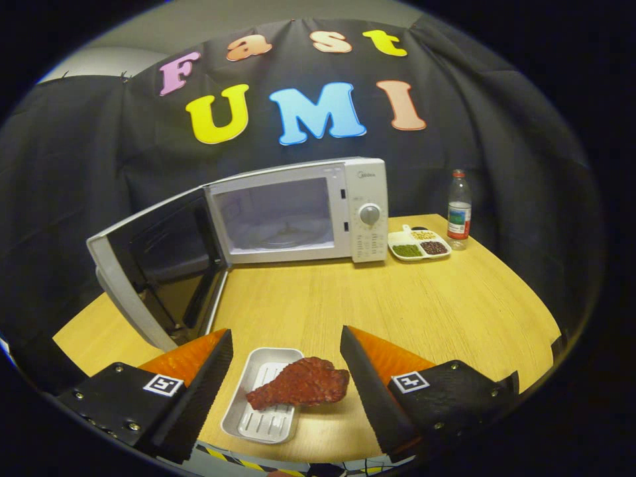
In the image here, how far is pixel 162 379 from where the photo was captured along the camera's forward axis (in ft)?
0.169

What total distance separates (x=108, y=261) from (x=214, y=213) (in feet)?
1.048

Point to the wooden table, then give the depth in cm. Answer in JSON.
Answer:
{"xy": [419, 311], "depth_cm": 29.1}

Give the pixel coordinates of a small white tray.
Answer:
[261,424]

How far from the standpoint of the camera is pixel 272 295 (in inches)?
15.30

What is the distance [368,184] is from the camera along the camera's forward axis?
36.9 centimetres

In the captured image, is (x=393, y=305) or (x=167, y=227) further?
(x=393, y=305)

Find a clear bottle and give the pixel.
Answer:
(458,210)

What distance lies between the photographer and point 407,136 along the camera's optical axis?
0.712m

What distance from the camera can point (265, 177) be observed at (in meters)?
0.396

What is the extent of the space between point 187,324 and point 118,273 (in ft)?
0.426

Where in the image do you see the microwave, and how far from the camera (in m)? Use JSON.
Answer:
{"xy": [320, 212], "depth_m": 0.436}

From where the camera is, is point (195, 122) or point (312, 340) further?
point (195, 122)

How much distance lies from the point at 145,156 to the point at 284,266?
96.1 centimetres

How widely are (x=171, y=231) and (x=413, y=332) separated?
1.196 feet

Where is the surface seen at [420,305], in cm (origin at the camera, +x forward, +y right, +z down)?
(30.2, 16.6, 11.8)

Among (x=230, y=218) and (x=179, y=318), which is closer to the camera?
(x=179, y=318)

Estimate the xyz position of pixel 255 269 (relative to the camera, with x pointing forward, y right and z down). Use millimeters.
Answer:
(492, -147, 85)

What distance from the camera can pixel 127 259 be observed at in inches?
5.54

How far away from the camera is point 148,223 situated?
187 mm

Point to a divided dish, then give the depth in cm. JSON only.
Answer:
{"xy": [418, 244], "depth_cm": 48.1}

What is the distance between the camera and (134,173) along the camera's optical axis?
2.469 ft
